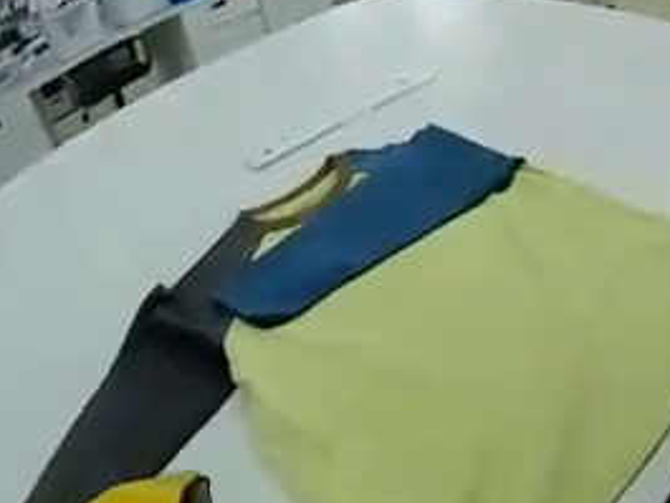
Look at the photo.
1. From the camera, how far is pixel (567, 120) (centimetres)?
55.4 centimetres from the camera.
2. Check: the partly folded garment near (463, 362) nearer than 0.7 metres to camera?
Yes.
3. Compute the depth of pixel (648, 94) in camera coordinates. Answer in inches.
Somewhere near 22.0 inches.
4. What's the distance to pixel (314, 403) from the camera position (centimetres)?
The depth is 35.6 centimetres.
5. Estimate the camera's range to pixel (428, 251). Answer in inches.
Maybe 17.5 inches.
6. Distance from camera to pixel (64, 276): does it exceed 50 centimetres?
Yes.
